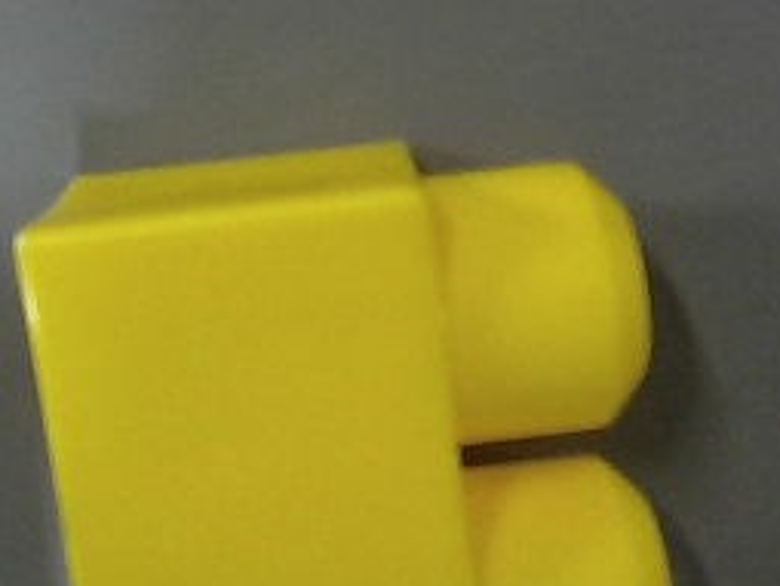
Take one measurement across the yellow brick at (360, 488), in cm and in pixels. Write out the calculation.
Physical span: about 5.7 cm
Endpoints: (60, 523), (606, 461)
Span in the image = sqrt((606 - 60)^2 + (523 - 461)^2) = 550 px
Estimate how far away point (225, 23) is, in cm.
15.7
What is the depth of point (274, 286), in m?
0.13
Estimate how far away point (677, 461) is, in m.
0.17
